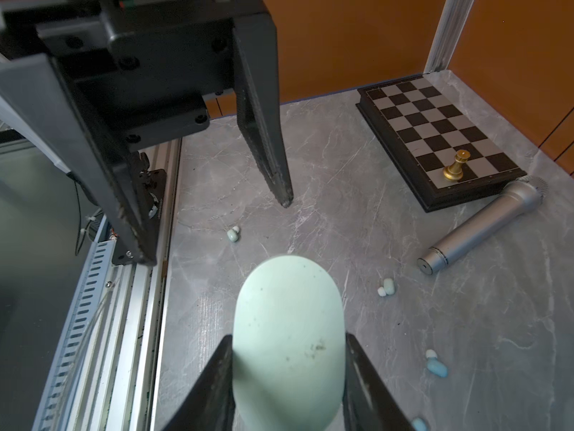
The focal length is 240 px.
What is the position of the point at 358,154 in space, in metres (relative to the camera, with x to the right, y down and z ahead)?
(0.149, -0.119, 0.494)

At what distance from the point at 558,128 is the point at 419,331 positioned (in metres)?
0.459

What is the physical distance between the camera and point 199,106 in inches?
5.63

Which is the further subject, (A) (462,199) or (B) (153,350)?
(A) (462,199)

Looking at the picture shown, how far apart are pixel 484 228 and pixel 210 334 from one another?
0.414 metres

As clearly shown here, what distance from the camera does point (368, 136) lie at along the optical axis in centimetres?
51.9

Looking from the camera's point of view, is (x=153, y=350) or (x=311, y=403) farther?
(x=153, y=350)

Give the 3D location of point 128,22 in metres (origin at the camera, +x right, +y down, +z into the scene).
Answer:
(-0.062, -0.072, 0.094)

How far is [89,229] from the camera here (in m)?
0.462

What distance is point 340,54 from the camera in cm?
60.5

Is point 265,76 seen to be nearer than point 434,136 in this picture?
Yes

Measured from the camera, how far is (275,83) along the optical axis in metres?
0.108

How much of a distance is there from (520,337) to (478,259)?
9.8 cm

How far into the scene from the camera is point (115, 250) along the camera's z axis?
420 mm

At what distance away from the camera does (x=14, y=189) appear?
54.6 centimetres

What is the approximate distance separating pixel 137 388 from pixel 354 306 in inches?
11.86

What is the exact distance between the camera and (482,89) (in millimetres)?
564
